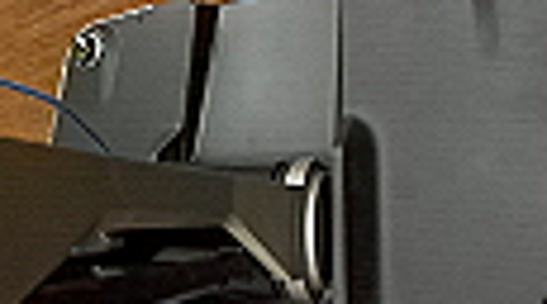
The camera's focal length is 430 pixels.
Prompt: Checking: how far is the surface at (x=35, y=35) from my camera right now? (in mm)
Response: It's about 998 millimetres away.

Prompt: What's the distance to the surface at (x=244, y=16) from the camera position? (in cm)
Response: About 57.0 centimetres.

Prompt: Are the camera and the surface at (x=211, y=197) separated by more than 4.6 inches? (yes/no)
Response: yes

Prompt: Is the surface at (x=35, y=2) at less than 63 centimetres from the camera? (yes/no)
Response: no

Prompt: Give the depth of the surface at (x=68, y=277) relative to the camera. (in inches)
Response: Somewhere near 7.6 inches.

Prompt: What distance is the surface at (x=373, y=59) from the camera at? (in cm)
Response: It's about 44.4 centimetres away.

